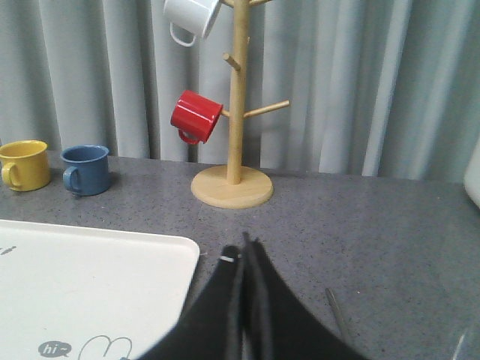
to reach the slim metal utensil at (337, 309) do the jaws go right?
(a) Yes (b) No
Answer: a
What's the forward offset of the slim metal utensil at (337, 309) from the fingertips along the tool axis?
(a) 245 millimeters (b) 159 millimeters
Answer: a
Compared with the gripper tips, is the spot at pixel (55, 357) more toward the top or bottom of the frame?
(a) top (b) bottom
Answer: b
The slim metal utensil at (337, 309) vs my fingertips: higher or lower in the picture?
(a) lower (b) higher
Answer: a
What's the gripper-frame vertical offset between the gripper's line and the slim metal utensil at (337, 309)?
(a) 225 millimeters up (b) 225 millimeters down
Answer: b
